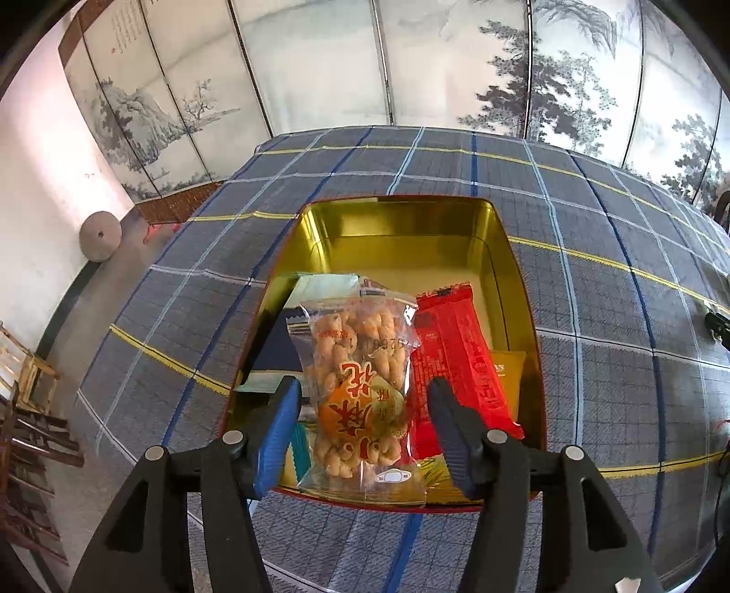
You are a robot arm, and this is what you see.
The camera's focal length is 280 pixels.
### Need depth of pixel (x=431, y=525) from the camera. In m, please. Return JSON.
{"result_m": 0.129}

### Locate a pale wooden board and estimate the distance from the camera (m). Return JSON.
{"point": null, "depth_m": null}

### Please tell me the depth of the red packet as seen from the camera. In m, please. Return JSON.
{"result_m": 0.136}

### Give the depth of the gold tin at (x=402, y=219) relative to the camera. In m, please. Return JSON.
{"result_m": 0.255}

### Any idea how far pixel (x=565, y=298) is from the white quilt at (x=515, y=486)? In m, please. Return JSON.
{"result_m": null}

